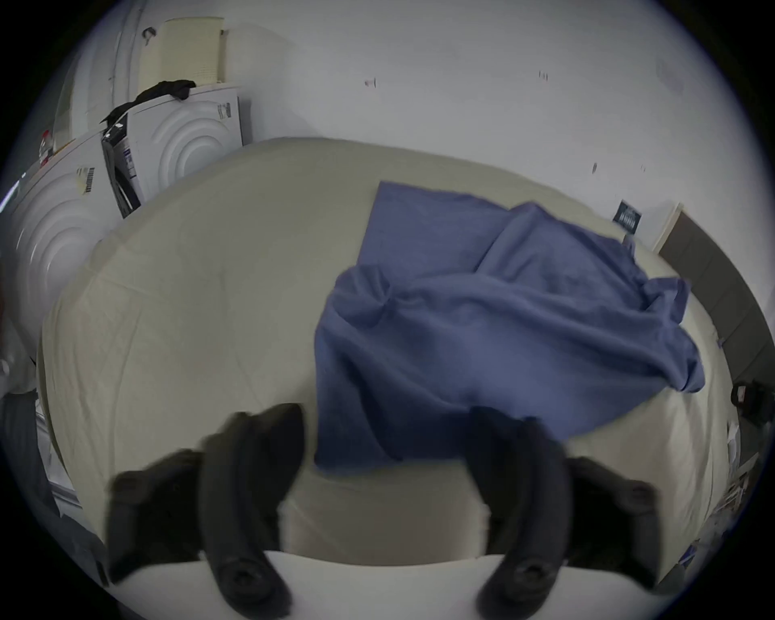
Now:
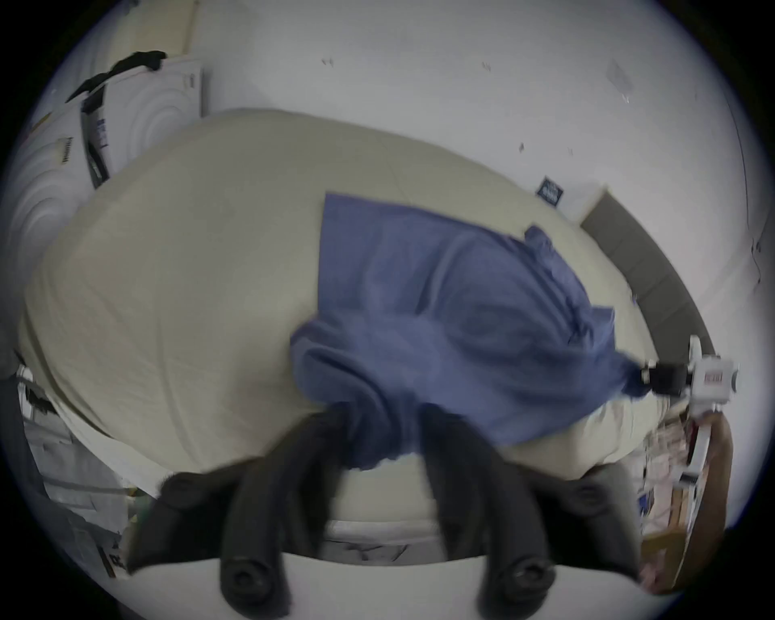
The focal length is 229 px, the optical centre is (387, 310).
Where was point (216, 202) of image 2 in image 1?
[202, 256]
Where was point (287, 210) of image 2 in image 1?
[289, 272]
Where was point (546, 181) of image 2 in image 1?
[623, 205]
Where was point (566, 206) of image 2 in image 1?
[644, 232]
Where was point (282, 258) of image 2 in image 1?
[260, 382]
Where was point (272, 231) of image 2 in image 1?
[255, 318]
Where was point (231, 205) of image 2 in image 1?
[216, 263]
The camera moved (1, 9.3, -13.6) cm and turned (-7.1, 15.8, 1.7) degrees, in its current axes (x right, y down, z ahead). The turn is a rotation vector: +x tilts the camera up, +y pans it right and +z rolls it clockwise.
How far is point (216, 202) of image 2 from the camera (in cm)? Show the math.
Same point in image 1: (202, 256)
Lens distortion: too large to triangulate
Depth ≈ 25.9 cm
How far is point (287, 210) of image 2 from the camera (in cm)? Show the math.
Same point in image 1: (289, 272)
Lens distortion: too large to triangulate
Depth ≈ 28.5 cm
